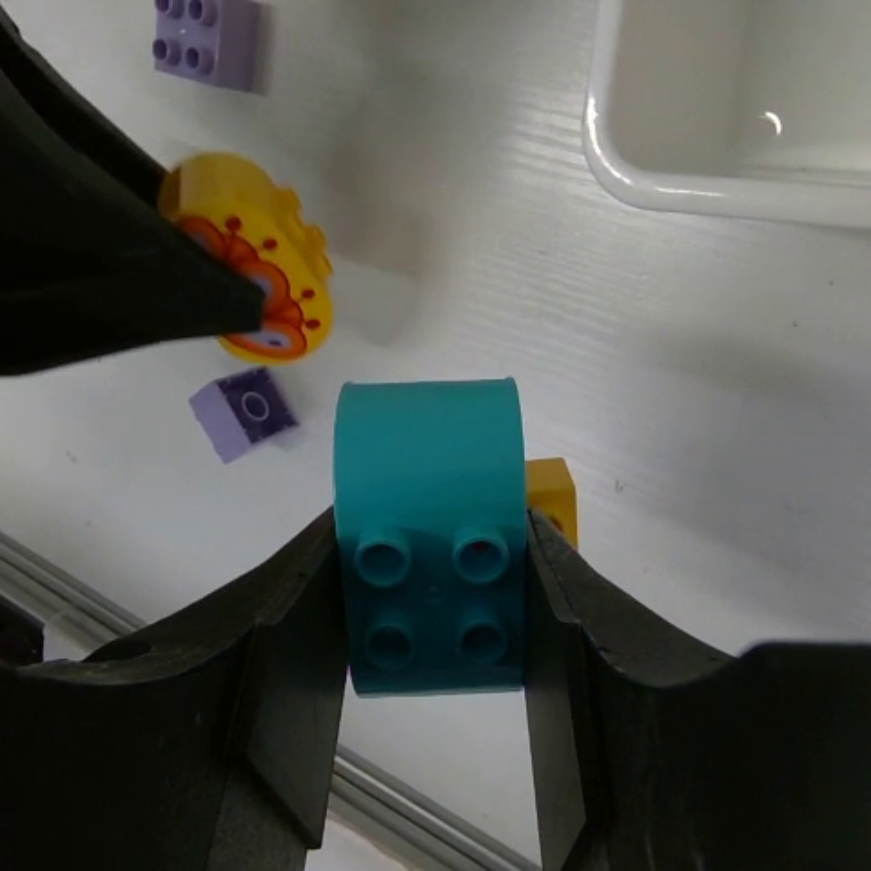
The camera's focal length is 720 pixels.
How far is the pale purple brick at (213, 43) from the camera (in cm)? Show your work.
Real size ≈ 3.9 cm
Edge pixels: (155, 39), (264, 48)
Size in the image = √((264 − 155)² + (48 − 39)²) = 109 px
Distance from the camera = focal length × real size / size in the image = 720 × 3.9 / 109 = 25.8 cm
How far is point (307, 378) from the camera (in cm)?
30.3
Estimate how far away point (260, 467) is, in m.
0.33
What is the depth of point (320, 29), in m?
0.26
